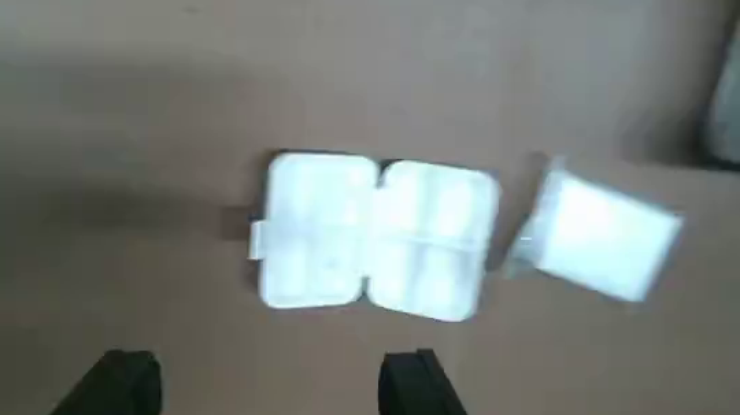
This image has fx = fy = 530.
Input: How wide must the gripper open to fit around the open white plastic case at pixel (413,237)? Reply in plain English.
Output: That'd be about 9.7 cm.
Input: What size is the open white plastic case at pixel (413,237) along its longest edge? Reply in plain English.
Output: Roughly 17.2 cm at its longest.
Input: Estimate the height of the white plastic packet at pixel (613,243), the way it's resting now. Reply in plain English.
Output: It's 2.2 cm tall.
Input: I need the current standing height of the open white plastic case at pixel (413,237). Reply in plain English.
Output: It's 1.7 cm tall.
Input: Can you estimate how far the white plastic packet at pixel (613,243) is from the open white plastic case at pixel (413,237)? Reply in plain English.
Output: About 14.5 cm apart.
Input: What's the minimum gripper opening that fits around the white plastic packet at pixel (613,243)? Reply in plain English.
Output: That'd be about 10.3 cm.
